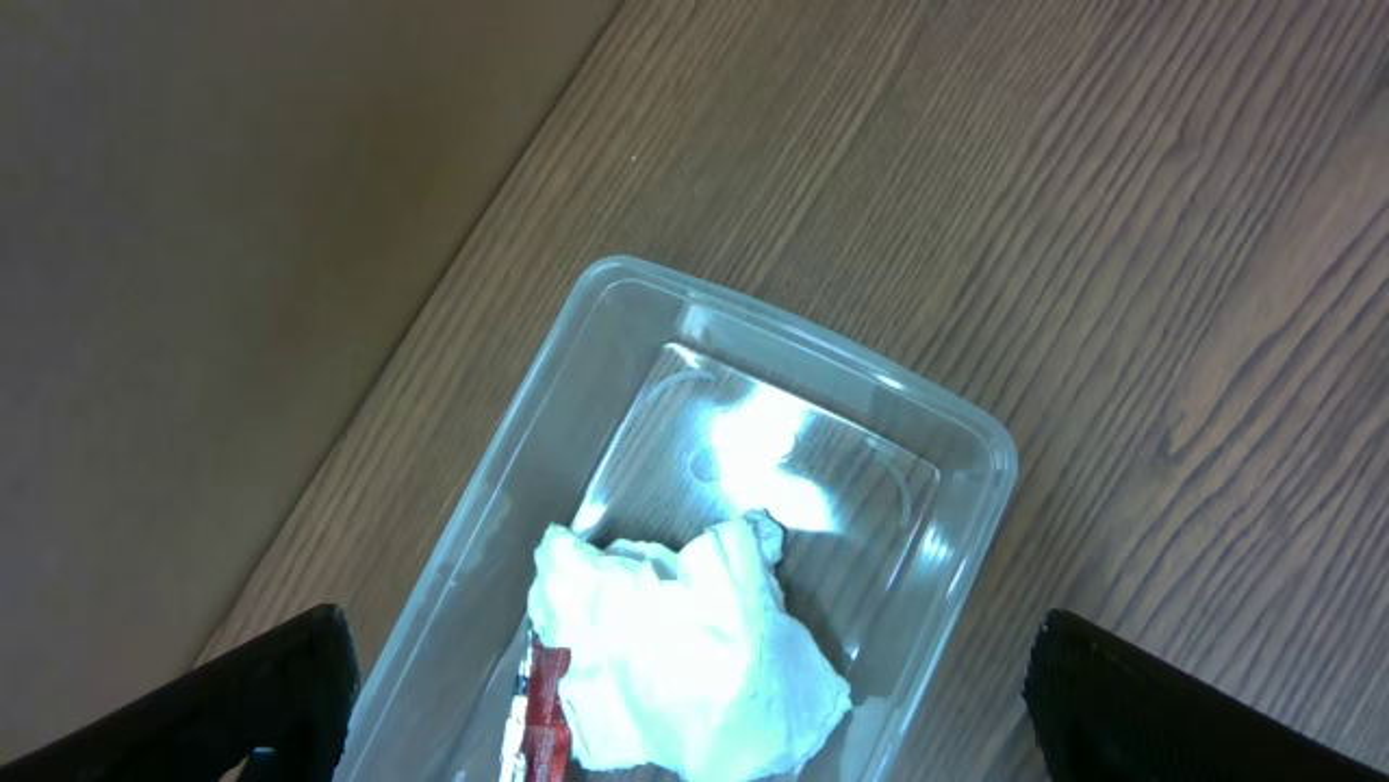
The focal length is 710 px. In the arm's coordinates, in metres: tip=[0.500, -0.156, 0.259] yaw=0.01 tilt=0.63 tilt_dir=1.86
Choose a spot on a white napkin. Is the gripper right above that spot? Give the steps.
White napkin: pixel (702, 685)
Going straight down, the gripper lands at: (795, 551)
Offset right in the picture ≈ -0.040 m
Offset up in the picture ≈ -0.058 m
Picture right, in the arm's axes = (cos(yaw), sin(yaw)) = (cos(0.01), sin(0.01)) = (1.000, 0.010)
Picture up, in the arm's axes = (-sin(yaw), cos(yaw)) = (-0.010, 1.000)
Move = offset right × picture right + offset up × picture up = -0.040 × (1.000, 0.010) + (-0.058) × (-0.010, 1.000) = (-0.039, -0.058) m
Target = tip + move = (0.500, -0.156) + (-0.039, -0.058) = (0.461, -0.214) m
Distance to move = √((-0.039)² + (-0.058)²) = 0.070 m
Lined up (within 0.02 m)? 0.070 ≥ 0.02, so no
